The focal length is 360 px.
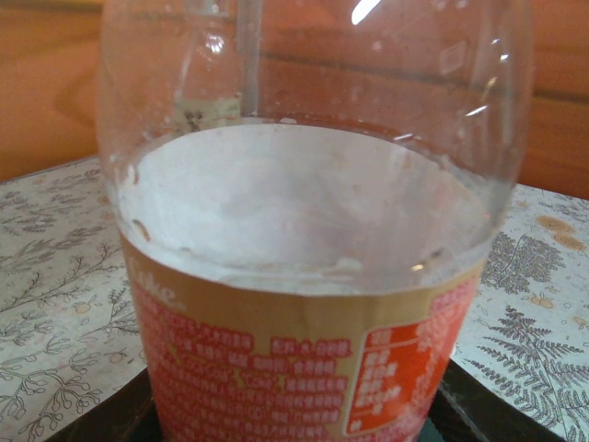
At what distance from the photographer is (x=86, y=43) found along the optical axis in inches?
18.97

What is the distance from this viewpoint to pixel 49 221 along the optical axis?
337 mm

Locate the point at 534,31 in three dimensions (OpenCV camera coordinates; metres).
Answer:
(0.334, -0.263, 0.496)

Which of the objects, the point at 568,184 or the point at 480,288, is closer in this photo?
the point at 480,288

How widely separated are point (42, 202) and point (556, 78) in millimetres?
672

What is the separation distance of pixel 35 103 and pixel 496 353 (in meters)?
0.563

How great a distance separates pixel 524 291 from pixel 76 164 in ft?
1.714

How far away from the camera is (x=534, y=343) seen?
0.825 ft

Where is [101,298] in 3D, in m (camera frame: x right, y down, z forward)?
(-0.138, 0.056, 0.254)

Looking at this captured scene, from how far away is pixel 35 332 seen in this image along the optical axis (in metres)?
0.224

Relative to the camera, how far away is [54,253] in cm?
29.5

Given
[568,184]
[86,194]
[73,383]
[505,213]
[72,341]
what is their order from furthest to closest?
[568,184] → [505,213] → [86,194] → [72,341] → [73,383]

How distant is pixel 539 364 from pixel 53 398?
294 mm

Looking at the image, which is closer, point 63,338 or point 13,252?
point 63,338

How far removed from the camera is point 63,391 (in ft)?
0.628

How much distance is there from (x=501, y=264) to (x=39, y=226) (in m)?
0.434

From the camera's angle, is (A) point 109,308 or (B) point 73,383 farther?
(A) point 109,308

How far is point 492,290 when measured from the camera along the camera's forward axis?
302mm

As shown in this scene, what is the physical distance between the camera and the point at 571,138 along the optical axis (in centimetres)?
51.9

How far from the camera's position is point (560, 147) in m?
0.530

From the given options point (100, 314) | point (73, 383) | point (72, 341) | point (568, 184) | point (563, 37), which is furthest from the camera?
point (568, 184)

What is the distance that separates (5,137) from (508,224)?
2.003 feet

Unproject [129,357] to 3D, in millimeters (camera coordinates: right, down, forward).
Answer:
(-99, 82, 214)
